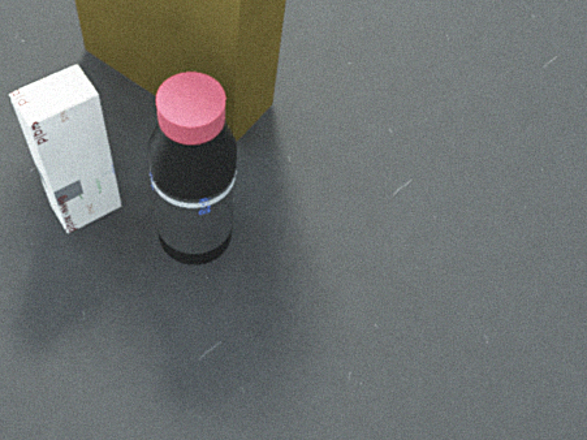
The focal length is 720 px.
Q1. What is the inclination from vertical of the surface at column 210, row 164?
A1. 19 deg.

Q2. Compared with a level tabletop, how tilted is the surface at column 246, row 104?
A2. 90 deg.

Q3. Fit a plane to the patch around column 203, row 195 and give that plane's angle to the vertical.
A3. 0 deg.

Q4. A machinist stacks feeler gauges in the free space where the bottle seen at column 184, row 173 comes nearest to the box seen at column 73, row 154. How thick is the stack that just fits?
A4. 25 mm.

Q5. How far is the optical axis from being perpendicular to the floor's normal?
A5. 61 deg.

